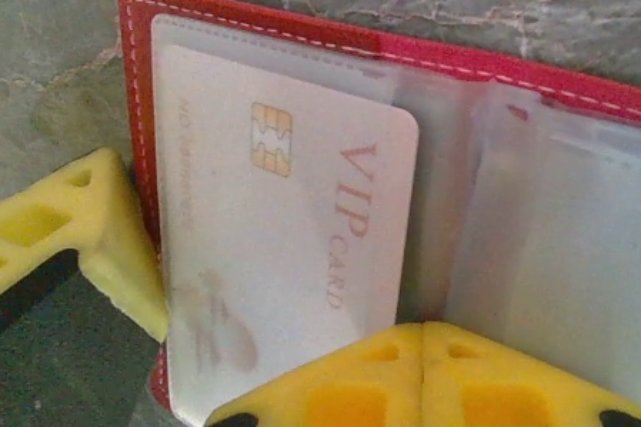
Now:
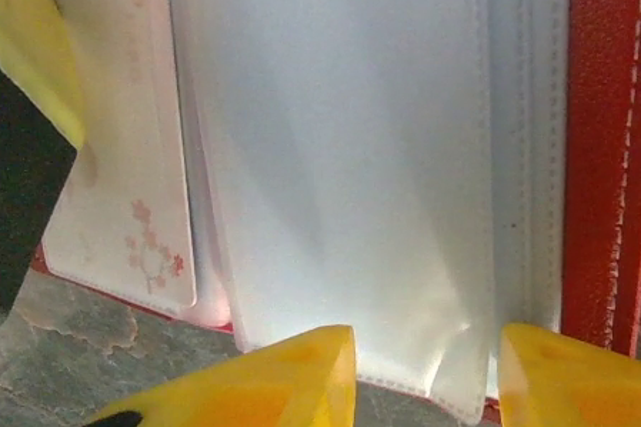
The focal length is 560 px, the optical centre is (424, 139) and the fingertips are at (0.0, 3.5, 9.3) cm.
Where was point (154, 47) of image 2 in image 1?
[374, 288]
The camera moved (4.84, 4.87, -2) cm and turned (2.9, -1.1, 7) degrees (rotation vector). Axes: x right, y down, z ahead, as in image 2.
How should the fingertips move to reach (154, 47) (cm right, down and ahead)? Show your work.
In image 1: (374, 288)
Lens distortion: small
Without the rotation = (374, 288) rotated by (-2.9, 1.1, -7) degrees = (405, 323)
Disparity in y = 323 - 47 = 276 px
Pixels from centre = 323 - 139 = 184 px
Depth = (focal length × move down - pixels from centre × move ahead) / disparity = (560 × 4.87 - 184 × (-2)) / 276 = (2727.2 - (-368)) / 276 = 3095.2 / 276 = 11.2 cm
Right of the camera = (x - centre x) × depth / focal length = (154 - 424) × 11.2 / 560 = -5.4 cm
Down from the camera = (y - centre y) × depth / focal length = (47 - 139) × 11.2 / 560 = -1.8 cm
From the fingertips = (right, down, depth) - fingertips = (-5.4, -1.8, 11.2) - (0.0, 3.5, 9.3) = (-5.4, -5.3, 1.9) cm
Would closing now pinch that exact spot? no
